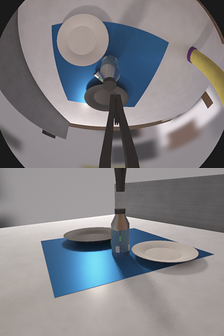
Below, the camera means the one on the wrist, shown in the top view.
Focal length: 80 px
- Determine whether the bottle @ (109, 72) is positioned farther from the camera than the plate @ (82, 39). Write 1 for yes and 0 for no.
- 0
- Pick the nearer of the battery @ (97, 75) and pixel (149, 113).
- the battery @ (97, 75)
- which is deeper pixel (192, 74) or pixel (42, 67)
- pixel (192, 74)
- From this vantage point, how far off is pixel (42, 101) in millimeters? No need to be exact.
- ~378 millimetres
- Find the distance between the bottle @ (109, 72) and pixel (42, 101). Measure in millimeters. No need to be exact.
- ~580 millimetres
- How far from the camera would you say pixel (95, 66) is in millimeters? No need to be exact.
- ~276 millimetres
